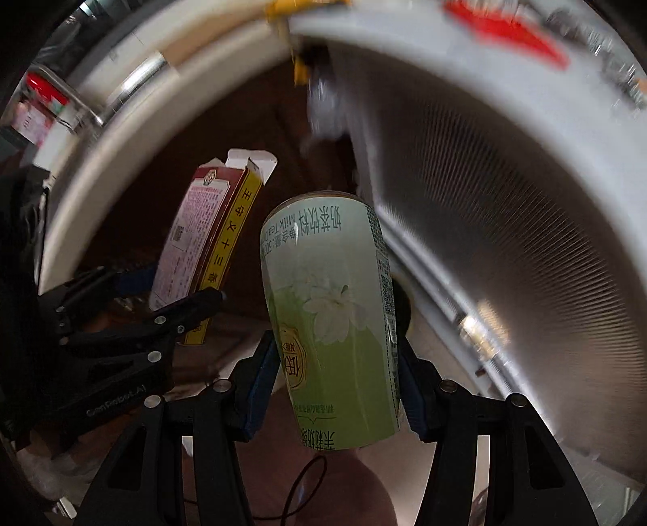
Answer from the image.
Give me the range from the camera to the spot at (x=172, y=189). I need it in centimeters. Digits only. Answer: 25.4
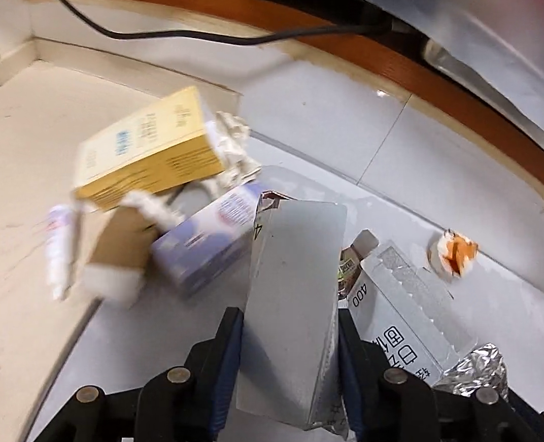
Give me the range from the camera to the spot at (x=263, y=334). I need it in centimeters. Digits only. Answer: 10.8
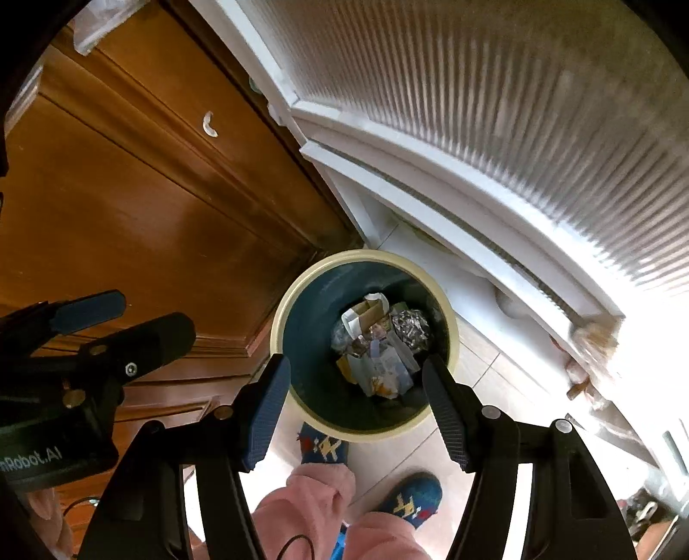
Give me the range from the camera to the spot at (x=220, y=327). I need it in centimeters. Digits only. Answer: 42.3
